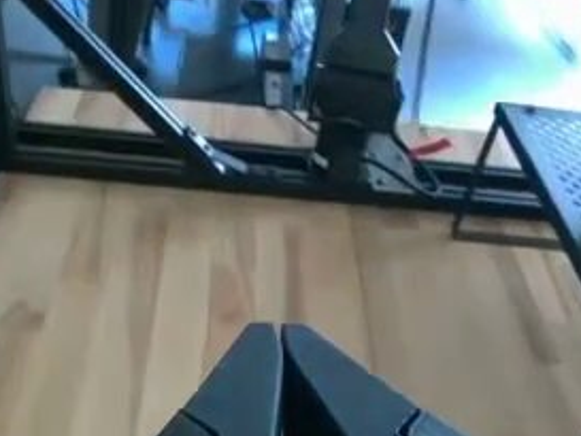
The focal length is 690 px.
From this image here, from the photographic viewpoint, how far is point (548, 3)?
3945 millimetres

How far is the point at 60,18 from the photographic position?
61.2cm

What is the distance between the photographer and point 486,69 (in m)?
3.13

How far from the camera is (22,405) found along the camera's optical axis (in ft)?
1.60

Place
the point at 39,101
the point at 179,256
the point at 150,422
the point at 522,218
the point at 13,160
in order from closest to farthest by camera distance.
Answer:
the point at 150,422 < the point at 179,256 < the point at 13,160 < the point at 522,218 < the point at 39,101

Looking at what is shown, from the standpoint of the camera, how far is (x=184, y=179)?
0.72m

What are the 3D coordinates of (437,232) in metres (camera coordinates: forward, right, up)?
(0.734, 0.150, -0.016)

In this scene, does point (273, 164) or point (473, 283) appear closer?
point (473, 283)

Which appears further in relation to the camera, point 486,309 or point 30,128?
point 30,128

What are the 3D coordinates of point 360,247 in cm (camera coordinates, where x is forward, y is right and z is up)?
(69.6, 6.7, -3.0)

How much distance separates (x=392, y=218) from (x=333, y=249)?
9.2 centimetres

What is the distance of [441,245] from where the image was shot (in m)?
0.72

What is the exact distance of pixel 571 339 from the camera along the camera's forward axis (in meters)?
0.64

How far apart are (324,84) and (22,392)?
38.9cm

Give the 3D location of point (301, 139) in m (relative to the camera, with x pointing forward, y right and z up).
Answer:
(0.832, 0.010, 0.093)

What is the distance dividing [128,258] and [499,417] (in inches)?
13.57

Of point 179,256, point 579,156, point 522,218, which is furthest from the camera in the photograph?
point 522,218

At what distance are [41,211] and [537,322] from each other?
48.1 centimetres

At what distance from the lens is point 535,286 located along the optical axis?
0.69 m

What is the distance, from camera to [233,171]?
72.2cm

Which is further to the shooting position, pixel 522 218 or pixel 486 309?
pixel 522 218

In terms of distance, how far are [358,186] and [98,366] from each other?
34.2cm

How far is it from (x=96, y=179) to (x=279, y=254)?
0.699ft
